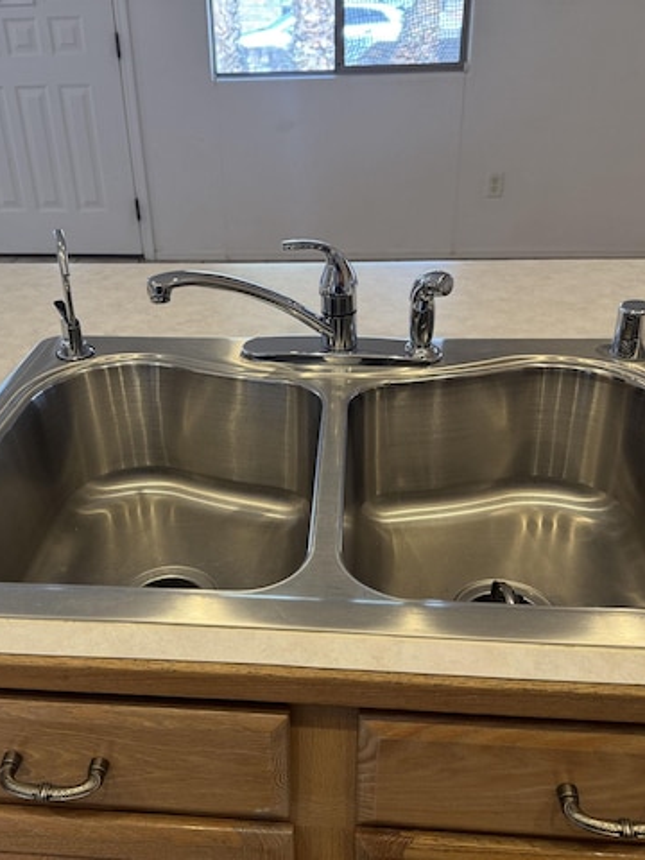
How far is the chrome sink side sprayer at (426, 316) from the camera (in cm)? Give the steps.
Endpoints: (436, 270), (418, 361)
Actual size ≈ 12.4 cm
Apparent size = √((436 − 418)² + (361 − 270)²) = 93 px
Focal length ≈ 810 px
Distance from the camera = focal length × actual size ÷ apparent size = 810 × 12.4 ÷ 93 = 108.0 cm
